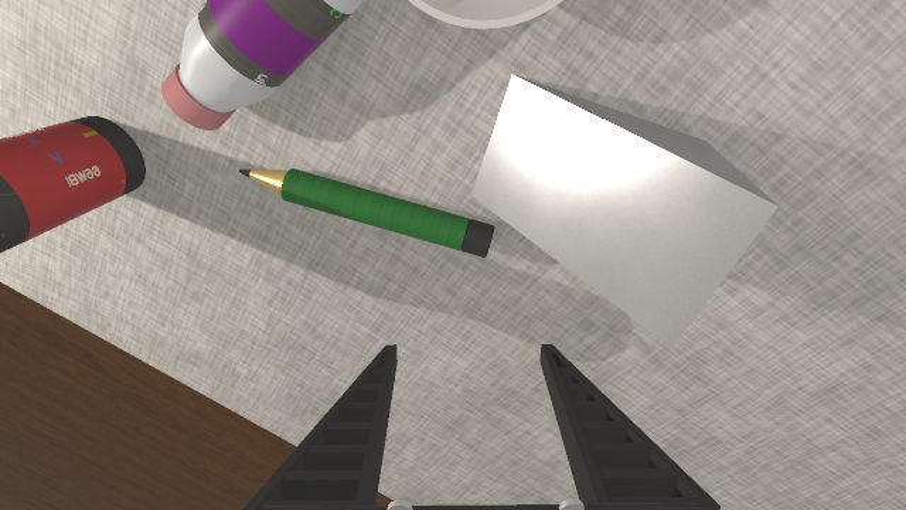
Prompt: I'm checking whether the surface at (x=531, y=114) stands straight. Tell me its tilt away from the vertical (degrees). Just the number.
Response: 51

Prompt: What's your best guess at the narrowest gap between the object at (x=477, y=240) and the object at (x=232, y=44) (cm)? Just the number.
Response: 3

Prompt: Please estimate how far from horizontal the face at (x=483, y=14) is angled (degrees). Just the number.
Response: 51

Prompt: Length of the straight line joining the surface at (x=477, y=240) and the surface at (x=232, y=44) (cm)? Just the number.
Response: 14

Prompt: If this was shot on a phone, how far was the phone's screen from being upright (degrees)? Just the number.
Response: 59

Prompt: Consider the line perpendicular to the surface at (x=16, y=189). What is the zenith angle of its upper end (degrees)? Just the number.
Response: 89

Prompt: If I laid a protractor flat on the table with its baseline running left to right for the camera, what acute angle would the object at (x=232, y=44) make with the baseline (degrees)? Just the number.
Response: 38

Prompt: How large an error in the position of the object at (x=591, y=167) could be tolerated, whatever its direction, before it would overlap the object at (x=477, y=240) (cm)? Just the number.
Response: 1

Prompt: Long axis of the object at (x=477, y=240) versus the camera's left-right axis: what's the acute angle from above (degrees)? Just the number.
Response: 13

